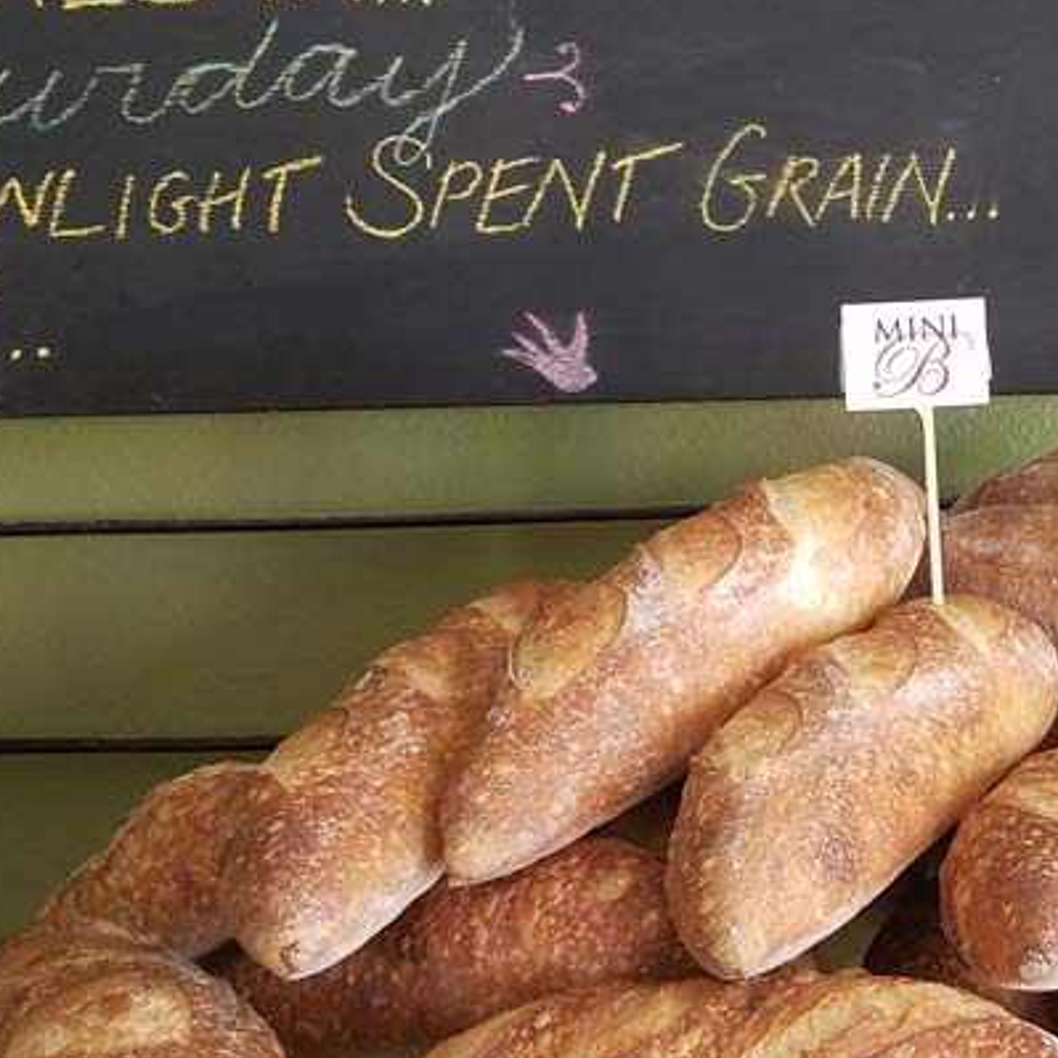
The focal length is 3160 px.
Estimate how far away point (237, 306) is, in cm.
110.3
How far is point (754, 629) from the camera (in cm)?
88.5
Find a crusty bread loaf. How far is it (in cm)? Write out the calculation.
Location: (672, 656)
Endpoints: (449, 836), (900, 475)
Span in pixels = √((900 - 449)² + (836 - 475)²) = 578 px
True span ≈ 16.0 cm
Distance from the camera = focal length × true span / span in pixels = 3160 × 16.0 / 578 = 87.5 cm
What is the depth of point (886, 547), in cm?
92.4
